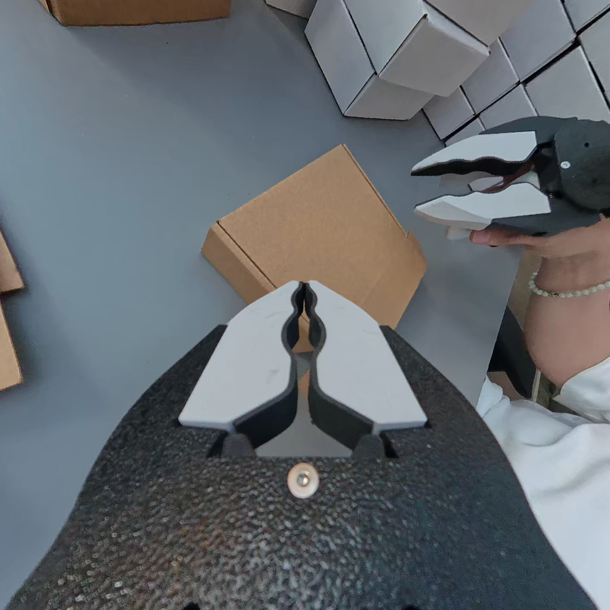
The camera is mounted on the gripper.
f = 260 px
Okay, point x=475, y=476 versus point x=498, y=430: which one's closer to the camera?
Options: point x=475, y=476 | point x=498, y=430
point x=475, y=476
How far from the camera would you say point x=29, y=146 is?
Options: 145 mm | 72 mm
145 mm
Camera-to-point x=138, y=304 range?
Options: 156 mm | 94 mm
156 mm
Guess how far point x=9, y=409 is from the lens.
Options: 257 mm | 119 mm | 554 mm | 55 mm
119 mm
Which one is closer to the lens, point x=303, y=296 or point x=426, y=79, in this image?
Options: point x=303, y=296 | point x=426, y=79
point x=303, y=296
So how far is point x=426, y=79 from point x=498, y=430?
Options: 437 mm | 202 mm | 2051 mm | 947 mm
437 mm
